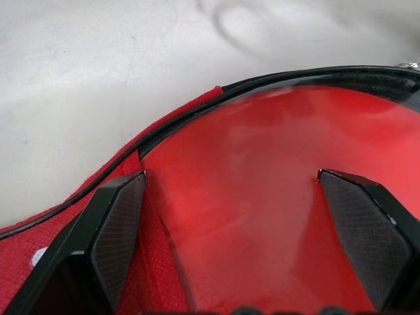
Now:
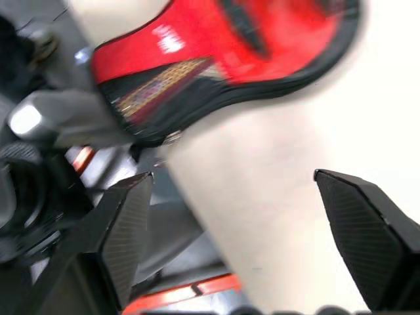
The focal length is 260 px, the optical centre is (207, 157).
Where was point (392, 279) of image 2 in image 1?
on the gripper
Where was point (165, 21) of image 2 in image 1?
hidden
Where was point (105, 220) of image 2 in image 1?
on the gripper
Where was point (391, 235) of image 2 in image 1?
on the gripper
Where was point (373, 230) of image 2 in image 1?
on the gripper
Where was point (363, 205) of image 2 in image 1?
on the gripper
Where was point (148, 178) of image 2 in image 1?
on the gripper
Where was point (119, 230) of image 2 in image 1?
on the gripper
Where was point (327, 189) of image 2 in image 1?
on the gripper
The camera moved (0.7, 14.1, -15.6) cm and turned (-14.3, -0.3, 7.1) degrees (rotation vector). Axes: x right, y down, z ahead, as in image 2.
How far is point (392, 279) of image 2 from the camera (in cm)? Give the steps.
In image 1: it moves with the camera, so can't triangulate
Depth by eye ~ 6.3 cm
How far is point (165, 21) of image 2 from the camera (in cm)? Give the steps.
In image 1: hidden, so can't triangulate
Depth by eye ~ 24.6 cm
